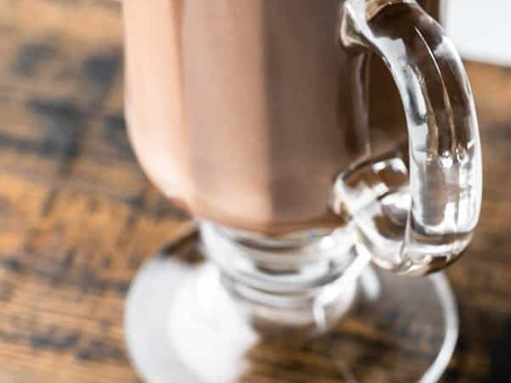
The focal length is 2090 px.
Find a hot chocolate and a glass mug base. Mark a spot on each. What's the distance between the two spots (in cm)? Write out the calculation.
Hot chocolate: pixel (291, 14), depth ≈ 41.2 cm
Glass mug base: pixel (287, 346), depth ≈ 49.2 cm
Gap in the image plane ≈ 7.7 cm
Depth gap = 49.2 - 41.2 = 8.0 cm
Total distance = sqrt(gap in the image plane^2 + depth gap^2) = sqrt(7.7^2 + 8.0^2) = 11.1 cm
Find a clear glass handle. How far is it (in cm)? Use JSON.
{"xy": [435, 138], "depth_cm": 40.4}
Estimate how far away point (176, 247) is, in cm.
51.6
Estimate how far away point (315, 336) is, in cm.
49.3
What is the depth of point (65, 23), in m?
0.558
